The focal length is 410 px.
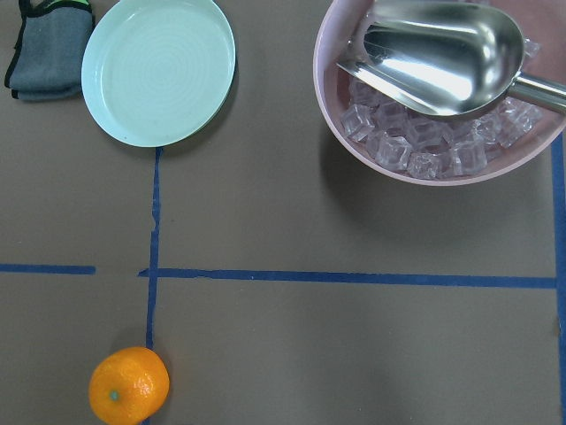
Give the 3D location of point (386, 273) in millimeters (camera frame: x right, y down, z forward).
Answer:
(102, 61, 403)

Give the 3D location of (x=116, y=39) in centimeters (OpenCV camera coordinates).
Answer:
(-20.0, -20.5, 48.7)

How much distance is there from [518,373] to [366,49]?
0.325 meters

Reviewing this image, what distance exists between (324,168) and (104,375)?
29.9 centimetres

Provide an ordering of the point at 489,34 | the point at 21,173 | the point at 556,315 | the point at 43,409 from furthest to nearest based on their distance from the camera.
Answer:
the point at 21,173, the point at 43,409, the point at 556,315, the point at 489,34

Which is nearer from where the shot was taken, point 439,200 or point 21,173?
point 439,200

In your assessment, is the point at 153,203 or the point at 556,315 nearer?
the point at 556,315

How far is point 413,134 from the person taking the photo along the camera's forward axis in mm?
359

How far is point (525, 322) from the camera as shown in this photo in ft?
1.225

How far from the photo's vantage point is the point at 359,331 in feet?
1.324

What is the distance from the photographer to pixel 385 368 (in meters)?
0.396

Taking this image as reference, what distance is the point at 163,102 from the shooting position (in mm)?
469

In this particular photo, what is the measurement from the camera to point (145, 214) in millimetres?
463

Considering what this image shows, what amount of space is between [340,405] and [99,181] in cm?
36.2

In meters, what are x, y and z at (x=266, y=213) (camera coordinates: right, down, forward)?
(-0.018, 0.003, 0.434)

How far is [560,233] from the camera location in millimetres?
374

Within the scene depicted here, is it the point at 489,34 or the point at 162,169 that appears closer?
the point at 489,34

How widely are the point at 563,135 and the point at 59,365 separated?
58.4cm

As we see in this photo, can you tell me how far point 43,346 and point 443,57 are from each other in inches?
20.48

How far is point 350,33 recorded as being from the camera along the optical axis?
36.9cm

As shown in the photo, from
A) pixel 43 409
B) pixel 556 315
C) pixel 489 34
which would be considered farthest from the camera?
pixel 43 409

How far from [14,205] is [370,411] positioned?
474mm

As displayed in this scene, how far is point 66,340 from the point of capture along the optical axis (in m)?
0.471
